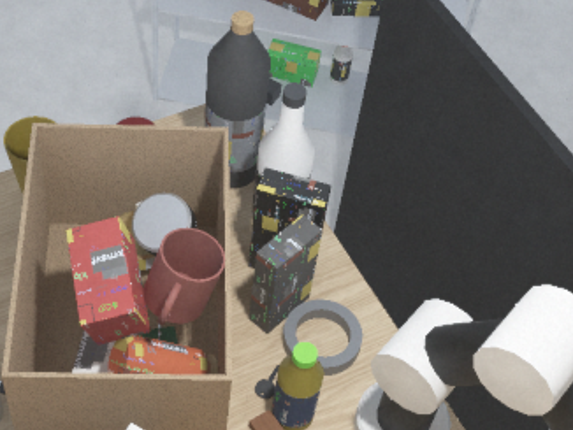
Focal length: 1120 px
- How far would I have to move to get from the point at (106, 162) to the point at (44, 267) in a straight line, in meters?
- The direct distance between the point at (106, 162) and the point at (44, 267) works out to 0.19 m.
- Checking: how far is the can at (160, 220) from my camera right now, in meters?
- The camera is separated from the can at (160, 220) by 1.50 m.
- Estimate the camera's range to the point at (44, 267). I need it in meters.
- The range from the camera to the point at (44, 267) is 1.58 m.
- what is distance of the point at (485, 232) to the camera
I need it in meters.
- The camera sees the point at (485, 232) at a depth of 1.82 m.
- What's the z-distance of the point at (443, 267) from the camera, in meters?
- The point at (443, 267) sits 1.99 m from the camera.
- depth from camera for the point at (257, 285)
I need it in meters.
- As far as I can tell, the point at (257, 285) is 1.49 m from the camera.
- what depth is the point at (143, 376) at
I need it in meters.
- The point at (143, 376) is at a depth of 1.26 m.
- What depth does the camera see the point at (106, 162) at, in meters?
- From where the picture was taken, the point at (106, 162) is about 1.53 m away.
